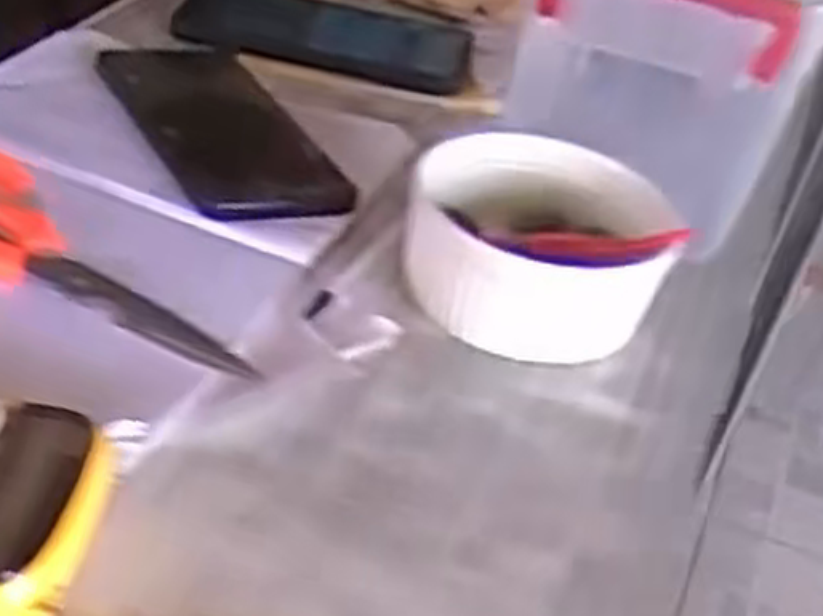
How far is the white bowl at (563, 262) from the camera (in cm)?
52.7
